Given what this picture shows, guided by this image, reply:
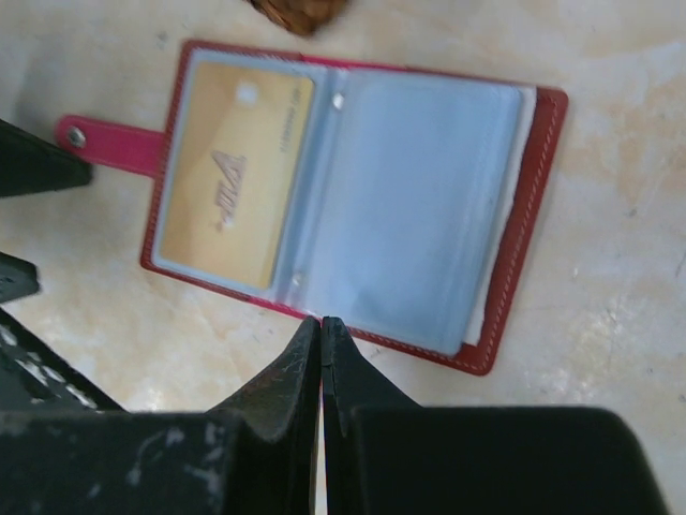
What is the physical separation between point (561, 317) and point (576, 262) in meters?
0.020

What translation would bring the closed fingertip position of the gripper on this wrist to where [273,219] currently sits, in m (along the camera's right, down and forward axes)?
(-0.022, -0.037, 0.037)

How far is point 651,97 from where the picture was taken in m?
0.153

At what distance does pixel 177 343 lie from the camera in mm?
214

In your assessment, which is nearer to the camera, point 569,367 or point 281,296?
point 569,367

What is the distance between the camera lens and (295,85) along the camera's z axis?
0.604ft

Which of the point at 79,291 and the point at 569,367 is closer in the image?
the point at 569,367

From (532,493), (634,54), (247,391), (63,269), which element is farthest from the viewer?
(63,269)

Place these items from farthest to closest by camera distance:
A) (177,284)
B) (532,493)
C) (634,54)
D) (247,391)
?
1. (177,284)
2. (634,54)
3. (247,391)
4. (532,493)

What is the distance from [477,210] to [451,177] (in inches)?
0.58

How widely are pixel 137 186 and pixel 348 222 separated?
0.109 meters

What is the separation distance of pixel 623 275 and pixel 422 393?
0.271 feet

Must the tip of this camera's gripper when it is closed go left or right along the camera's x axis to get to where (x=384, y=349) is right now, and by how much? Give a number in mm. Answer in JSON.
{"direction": "right", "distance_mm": 22}

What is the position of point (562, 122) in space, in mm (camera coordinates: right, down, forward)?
(76, -47, 161)

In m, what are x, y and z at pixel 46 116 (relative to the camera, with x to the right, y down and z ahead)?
(-0.151, -0.072, 0.232)

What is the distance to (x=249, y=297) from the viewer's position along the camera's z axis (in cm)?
19.9

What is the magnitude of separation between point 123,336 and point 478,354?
166 millimetres

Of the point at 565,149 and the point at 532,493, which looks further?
the point at 565,149

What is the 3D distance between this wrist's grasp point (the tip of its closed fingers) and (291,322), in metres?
0.050

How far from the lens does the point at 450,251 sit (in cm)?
16.6

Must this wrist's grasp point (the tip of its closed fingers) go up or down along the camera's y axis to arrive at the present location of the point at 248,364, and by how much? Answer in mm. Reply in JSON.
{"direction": "down", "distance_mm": 25}

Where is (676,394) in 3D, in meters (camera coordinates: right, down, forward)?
(0.111, 0.046, 0.154)

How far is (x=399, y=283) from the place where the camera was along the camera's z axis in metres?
0.173

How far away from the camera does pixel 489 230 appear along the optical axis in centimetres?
16.2

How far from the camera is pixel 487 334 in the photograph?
0.555ft

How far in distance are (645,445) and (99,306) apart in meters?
0.239

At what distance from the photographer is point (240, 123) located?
0.622 ft
